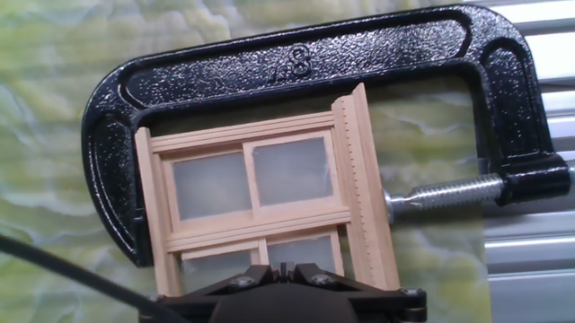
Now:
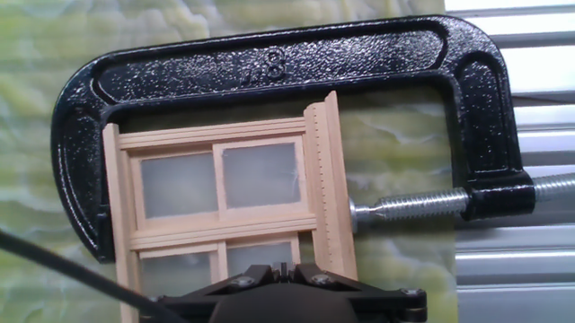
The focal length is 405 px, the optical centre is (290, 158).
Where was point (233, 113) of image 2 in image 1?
[260, 111]
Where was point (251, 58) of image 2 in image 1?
[276, 57]
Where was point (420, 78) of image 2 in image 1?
[447, 67]
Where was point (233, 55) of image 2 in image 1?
[258, 54]
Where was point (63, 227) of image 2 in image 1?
[92, 231]
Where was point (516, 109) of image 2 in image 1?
[543, 94]
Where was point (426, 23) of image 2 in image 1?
[448, 13]
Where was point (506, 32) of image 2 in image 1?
[525, 20]
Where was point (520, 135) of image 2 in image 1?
[549, 119]
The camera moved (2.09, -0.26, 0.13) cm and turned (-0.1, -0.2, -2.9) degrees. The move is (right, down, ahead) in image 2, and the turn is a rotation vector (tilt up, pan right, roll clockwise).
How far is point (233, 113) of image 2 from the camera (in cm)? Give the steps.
Same point in image 1: (260, 111)
Lens distortion: small
Without the rotation = (260, 111) rotated by (0.1, 0.2, 2.9) degrees = (264, 109)
Disparity in x = 264 − 233 = 31 px
Pixels from centre = 264 − 290 = -26 px
Depth = (focal length × move right − pixels from centre × move ahead) ÷ disparity = (405 × 2.09 − (-26) × 0.13) ÷ 31 = (846.45 − (-3.38)) ÷ 31 = 849.83 ÷ 31 = 27.4 cm
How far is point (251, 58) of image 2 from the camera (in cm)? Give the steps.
Same point in image 1: (276, 57)
Lens distortion: small
Without the rotation = (276, 57) rotated by (0.1, 0.2, 2.9) degrees = (283, 56)
Disparity in x = 283 − 251 = 32 px
Pixels from centre = 283 − 290 = -7 px
Depth = (focal length × move right − pixels from centre × move ahead) ÷ disparity = (405 × 2.09 − (-7) × 0.13) ÷ 32 = (846.45 − (-0.91)) ÷ 32 = 847.36 ÷ 32 = 26.5 cm
